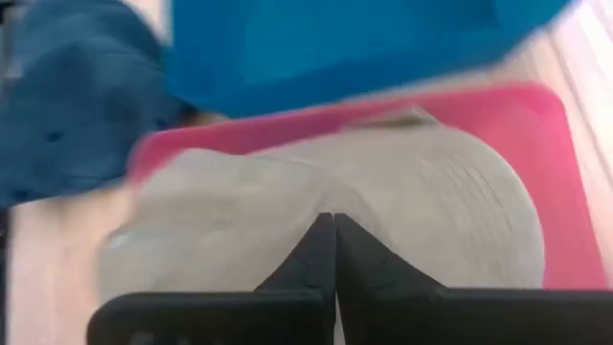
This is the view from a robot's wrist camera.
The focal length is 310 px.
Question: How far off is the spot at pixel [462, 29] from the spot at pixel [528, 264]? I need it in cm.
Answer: 19.4 cm

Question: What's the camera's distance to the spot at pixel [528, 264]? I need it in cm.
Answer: 12.0 cm

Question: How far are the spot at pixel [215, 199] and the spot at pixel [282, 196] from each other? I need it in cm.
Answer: 3.1 cm

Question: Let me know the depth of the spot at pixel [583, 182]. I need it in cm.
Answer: 20.6 cm

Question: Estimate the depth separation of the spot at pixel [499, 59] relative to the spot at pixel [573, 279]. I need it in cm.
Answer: 5.1 cm

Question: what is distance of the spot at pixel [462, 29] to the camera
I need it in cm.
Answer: 24.0 cm

